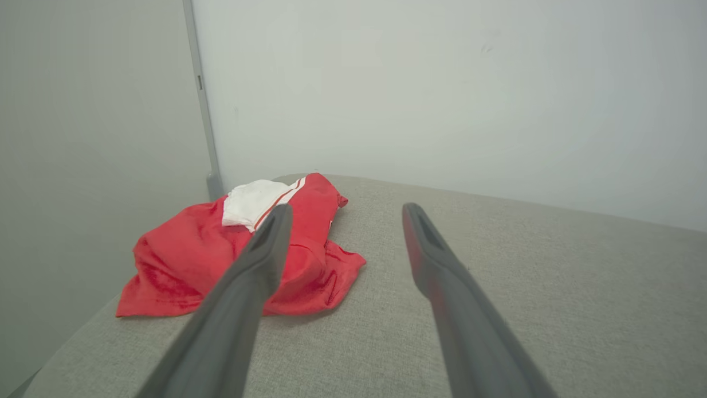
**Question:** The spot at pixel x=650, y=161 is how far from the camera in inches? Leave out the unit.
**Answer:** 21.9

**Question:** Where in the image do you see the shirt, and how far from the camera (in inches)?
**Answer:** x=185, y=258, 10.8 inches

